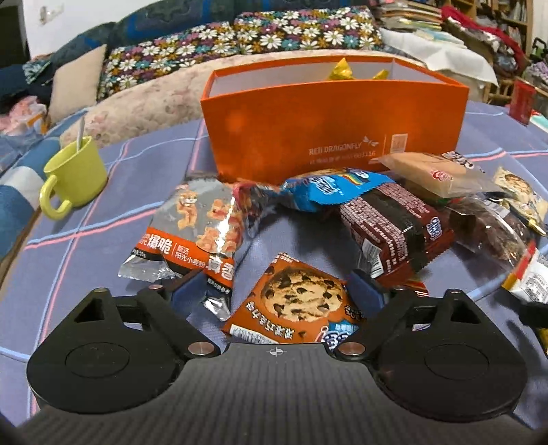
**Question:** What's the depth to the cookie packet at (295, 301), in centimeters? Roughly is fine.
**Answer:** 13 centimeters

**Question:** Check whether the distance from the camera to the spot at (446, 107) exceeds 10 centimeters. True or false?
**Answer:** true

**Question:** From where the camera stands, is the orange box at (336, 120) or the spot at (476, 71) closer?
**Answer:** the orange box at (336, 120)

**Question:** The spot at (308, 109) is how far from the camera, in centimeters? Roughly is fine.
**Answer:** 20 centimeters

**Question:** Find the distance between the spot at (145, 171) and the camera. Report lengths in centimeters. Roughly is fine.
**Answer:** 32 centimeters

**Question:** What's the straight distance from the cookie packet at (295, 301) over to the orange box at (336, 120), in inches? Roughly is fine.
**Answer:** 6 inches

